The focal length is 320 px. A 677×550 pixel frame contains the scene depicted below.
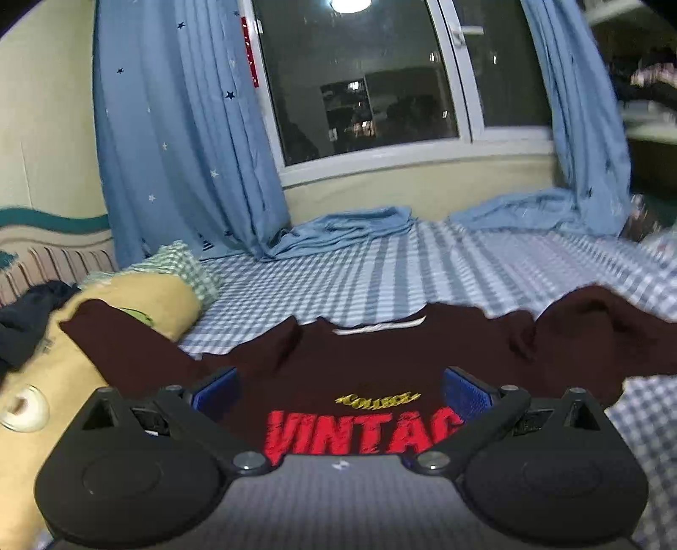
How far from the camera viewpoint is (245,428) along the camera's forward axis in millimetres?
387

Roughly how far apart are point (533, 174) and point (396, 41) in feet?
2.673

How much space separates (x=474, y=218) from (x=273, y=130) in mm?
915

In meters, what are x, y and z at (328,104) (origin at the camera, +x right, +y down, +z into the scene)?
(-0.065, -0.809, 1.175)

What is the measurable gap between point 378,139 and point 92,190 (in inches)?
54.97

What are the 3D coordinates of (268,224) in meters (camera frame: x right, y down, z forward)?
(-0.275, -0.253, 1.110)

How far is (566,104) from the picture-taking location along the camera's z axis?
2.438 feet

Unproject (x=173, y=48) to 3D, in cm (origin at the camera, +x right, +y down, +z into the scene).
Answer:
(-71.5, -103.0, 87.2)

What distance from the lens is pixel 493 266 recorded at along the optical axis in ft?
2.319

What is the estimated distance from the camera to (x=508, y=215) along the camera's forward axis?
99.7 centimetres

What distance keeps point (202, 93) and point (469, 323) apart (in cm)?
116.5

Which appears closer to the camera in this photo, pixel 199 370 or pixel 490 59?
pixel 199 370

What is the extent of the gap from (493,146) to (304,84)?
0.836 m

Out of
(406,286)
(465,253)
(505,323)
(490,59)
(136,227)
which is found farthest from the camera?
(136,227)

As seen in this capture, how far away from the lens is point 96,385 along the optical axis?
1.356 ft

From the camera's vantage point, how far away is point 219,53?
2.750 ft

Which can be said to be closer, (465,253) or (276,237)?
(465,253)

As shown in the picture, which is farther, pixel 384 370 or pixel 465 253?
pixel 465 253

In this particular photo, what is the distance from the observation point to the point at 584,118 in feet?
2.356

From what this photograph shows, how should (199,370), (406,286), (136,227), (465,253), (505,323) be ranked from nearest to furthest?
(505,323) → (199,370) → (406,286) → (465,253) → (136,227)

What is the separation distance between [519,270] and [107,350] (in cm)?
89.8

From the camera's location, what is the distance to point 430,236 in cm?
102.1

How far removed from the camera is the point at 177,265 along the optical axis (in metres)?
0.771
